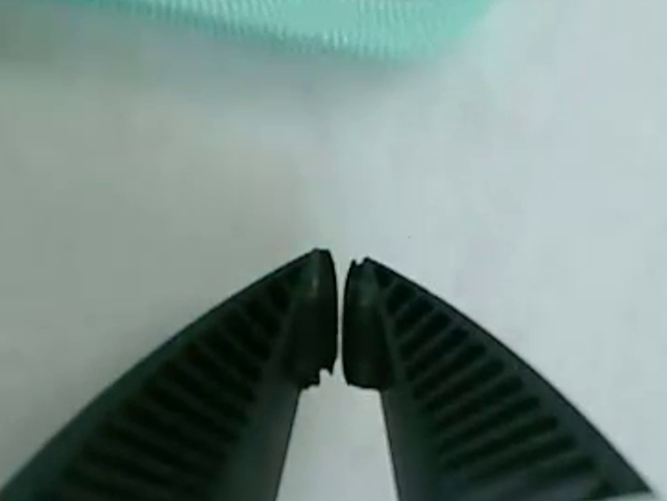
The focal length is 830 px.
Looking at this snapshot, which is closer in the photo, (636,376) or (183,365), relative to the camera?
(183,365)

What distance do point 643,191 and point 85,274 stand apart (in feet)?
0.378

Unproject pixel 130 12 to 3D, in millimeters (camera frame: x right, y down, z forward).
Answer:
(-39, -46, 162)

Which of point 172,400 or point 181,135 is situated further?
point 181,135

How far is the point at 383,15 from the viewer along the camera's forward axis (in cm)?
15.7

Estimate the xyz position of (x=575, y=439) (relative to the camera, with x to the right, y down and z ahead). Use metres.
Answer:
(0.028, 0.021, 0.095)

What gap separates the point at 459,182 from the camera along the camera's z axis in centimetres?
17.1

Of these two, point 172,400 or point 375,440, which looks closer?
point 172,400

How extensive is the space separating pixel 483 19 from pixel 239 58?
5.2 cm

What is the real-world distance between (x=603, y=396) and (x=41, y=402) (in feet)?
0.361

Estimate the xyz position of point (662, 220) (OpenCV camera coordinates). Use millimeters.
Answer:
(71, -6, 175)

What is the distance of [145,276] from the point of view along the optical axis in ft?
0.534

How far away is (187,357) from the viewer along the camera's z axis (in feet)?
0.368

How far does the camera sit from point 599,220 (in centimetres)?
17.4

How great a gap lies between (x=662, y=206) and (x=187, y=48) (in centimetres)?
10.5

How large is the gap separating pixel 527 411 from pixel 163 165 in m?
0.092

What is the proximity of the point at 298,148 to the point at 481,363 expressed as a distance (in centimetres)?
7.2

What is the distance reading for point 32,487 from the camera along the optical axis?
0.298 ft

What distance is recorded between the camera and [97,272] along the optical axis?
162 millimetres

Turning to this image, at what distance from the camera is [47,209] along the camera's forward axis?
0.162 meters

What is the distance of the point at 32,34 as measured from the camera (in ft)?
0.535
